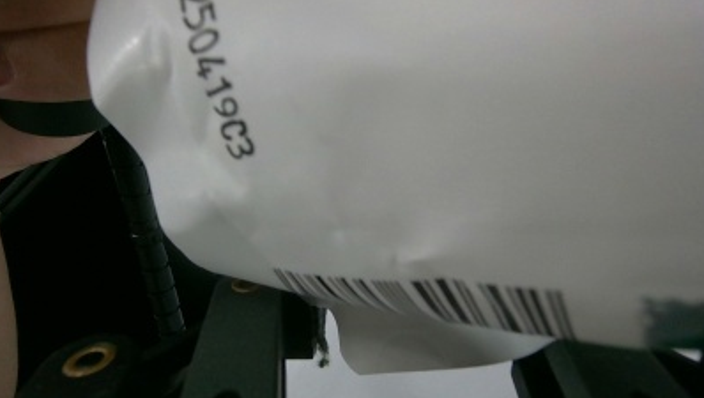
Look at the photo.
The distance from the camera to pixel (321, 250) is 6.0 cm.
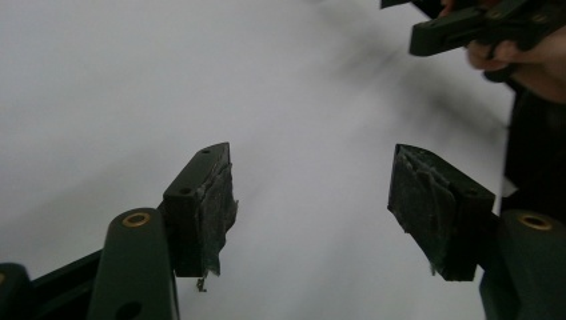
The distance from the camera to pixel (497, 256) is 6.2 cm.
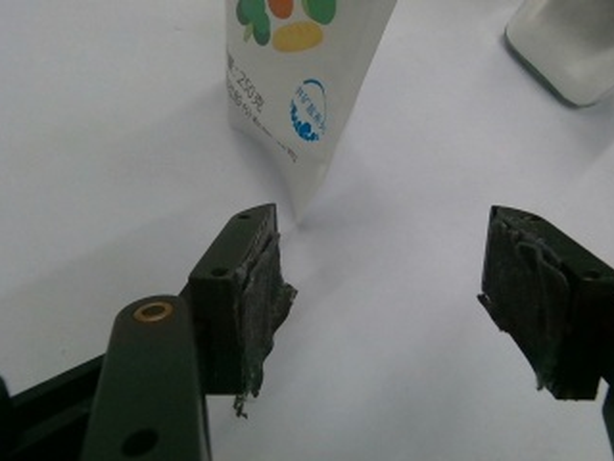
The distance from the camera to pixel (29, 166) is 14.4 cm.
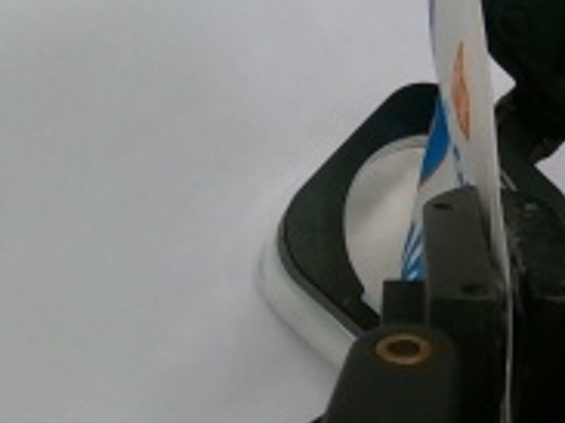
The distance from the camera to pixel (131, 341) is 24.7 cm.
